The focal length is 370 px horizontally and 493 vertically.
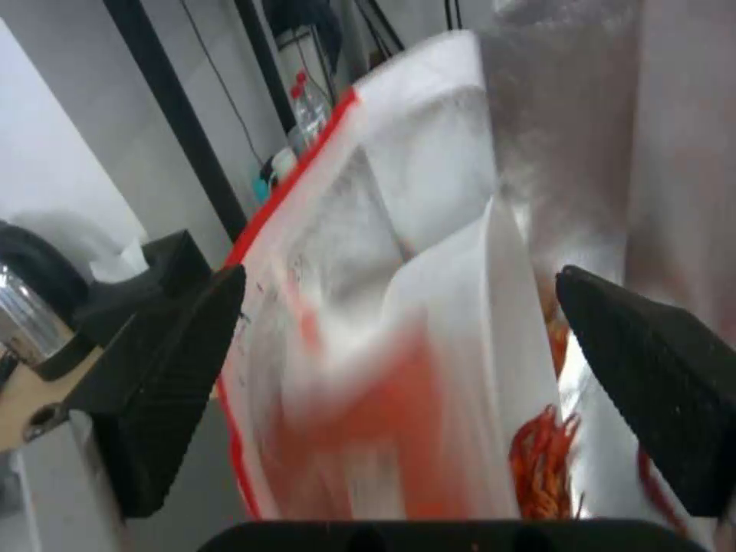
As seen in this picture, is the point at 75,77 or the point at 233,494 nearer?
the point at 233,494

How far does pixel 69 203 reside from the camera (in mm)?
749

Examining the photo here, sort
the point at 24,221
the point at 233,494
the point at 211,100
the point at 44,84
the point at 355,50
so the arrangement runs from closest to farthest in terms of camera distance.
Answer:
the point at 233,494, the point at 44,84, the point at 24,221, the point at 211,100, the point at 355,50

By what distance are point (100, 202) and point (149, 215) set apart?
0.303 ft

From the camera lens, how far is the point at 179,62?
86.1 centimetres

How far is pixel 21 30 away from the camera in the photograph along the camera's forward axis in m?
0.597

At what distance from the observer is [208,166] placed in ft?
2.709

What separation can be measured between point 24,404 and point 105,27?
0.560 metres

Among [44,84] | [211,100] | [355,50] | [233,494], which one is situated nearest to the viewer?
[233,494]

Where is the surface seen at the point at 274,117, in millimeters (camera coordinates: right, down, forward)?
(-332, -410, 1295)

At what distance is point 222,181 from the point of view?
0.851m

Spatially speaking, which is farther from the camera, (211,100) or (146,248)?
(211,100)

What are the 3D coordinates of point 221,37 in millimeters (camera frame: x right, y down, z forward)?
(-412, -495, 1030)

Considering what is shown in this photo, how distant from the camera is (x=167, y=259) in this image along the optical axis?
69.7 centimetres

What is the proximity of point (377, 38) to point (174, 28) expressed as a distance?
1.682 m

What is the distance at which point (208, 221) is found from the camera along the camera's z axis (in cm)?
94.1

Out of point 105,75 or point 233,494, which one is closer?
point 233,494

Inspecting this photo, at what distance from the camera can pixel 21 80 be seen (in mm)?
621

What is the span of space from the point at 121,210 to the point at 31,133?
0.166m

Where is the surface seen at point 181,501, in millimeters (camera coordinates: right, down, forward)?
(-235, 212, 461)

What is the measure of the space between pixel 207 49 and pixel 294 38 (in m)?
0.625

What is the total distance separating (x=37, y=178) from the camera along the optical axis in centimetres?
72.3

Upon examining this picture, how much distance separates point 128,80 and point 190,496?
0.670 meters
